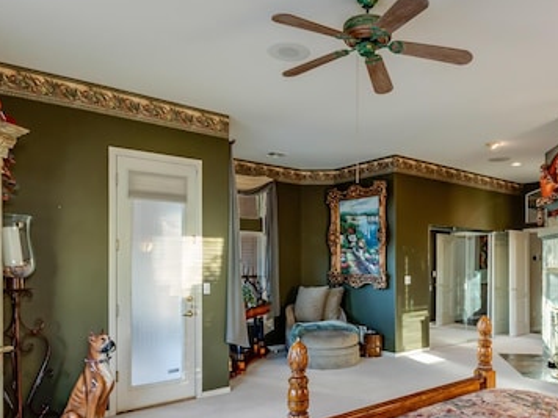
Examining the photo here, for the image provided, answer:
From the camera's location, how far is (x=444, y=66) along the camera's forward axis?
3422 millimetres

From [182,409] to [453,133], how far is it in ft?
13.1

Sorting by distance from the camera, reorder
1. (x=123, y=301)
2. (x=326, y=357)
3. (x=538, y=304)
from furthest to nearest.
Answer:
(x=538, y=304)
(x=326, y=357)
(x=123, y=301)

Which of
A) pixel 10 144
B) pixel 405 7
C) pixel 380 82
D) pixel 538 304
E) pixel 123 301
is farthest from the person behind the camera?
pixel 538 304

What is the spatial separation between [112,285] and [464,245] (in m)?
6.58

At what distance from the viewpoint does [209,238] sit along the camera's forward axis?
4.77 m

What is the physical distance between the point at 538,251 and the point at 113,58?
24.2ft

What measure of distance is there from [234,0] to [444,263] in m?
6.92

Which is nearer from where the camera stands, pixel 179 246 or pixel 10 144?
pixel 10 144

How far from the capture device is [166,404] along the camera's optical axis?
433 cm

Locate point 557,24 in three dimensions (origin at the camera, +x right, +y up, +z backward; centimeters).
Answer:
(171, 113, -276)

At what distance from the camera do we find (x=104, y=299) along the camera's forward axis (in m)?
4.19

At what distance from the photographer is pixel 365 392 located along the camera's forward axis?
4.50 meters

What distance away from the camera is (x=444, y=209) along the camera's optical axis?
687 centimetres

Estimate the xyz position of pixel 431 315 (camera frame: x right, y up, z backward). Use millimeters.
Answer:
(2998, -2081, -8615)

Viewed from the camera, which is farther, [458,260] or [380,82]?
[458,260]

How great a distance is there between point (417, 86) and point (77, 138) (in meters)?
2.87

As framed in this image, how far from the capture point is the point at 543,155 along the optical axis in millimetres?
5828

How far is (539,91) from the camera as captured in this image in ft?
12.5

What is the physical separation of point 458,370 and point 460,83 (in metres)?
3.41

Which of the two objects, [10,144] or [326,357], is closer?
[10,144]

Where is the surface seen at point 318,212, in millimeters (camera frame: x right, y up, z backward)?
(662, -62, -7365)

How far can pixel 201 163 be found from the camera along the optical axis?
15.8 feet
